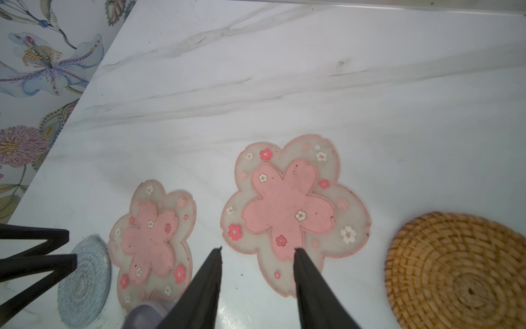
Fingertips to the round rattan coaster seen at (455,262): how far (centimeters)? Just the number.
16.0

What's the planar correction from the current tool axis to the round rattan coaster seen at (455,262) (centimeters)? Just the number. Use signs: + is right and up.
(15.1, -4.2)

